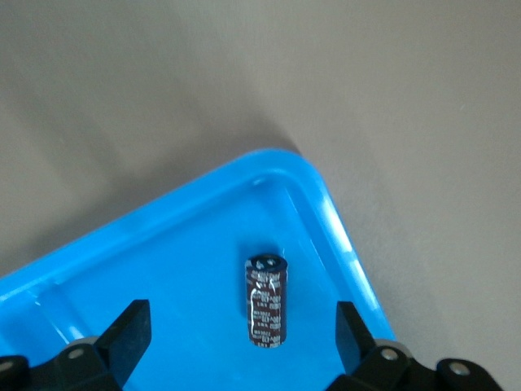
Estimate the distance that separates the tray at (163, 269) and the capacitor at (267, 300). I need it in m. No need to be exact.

0.08 metres

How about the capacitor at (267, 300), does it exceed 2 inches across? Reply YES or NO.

NO

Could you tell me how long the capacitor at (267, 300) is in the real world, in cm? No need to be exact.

7 centimetres

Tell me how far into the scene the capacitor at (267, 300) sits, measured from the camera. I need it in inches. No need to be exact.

8 inches

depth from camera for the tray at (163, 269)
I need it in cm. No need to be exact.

24 centimetres

